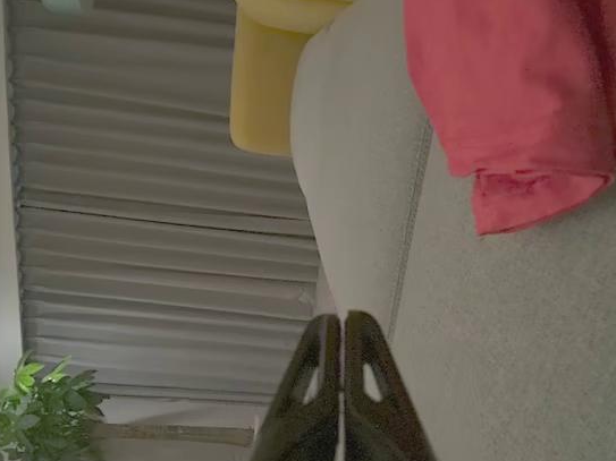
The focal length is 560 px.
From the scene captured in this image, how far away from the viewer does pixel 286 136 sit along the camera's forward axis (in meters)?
2.87

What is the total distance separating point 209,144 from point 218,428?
1814 mm

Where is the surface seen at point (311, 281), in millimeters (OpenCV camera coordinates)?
(26, 359, 3899)

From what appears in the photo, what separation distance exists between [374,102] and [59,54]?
335.9cm

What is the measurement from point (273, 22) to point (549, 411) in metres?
2.24

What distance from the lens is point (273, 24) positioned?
2357 mm

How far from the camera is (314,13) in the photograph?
172.8 centimetres

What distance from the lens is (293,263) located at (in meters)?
3.89

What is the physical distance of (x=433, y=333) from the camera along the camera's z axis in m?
0.32

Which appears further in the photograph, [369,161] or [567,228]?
[369,161]

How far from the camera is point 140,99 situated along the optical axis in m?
3.60

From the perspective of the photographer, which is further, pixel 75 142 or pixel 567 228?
pixel 75 142

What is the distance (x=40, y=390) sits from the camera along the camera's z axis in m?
3.25

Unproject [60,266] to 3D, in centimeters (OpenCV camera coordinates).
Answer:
(-166.1, 25.1, 384.3)

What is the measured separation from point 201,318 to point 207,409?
27.06 inches

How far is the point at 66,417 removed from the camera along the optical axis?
10.684 feet

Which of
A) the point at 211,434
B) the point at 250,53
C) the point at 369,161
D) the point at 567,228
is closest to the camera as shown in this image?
the point at 567,228

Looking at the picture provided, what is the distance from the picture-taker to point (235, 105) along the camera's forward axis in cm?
287.9

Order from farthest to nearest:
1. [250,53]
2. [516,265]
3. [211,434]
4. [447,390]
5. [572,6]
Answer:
[211,434]
[250,53]
[447,390]
[516,265]
[572,6]

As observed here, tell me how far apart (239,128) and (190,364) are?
1.96 meters

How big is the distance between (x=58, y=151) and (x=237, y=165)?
3.665 feet

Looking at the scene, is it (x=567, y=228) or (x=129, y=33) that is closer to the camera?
(x=567, y=228)

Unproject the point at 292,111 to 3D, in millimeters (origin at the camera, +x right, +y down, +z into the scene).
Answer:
(-70, -546, 2670)
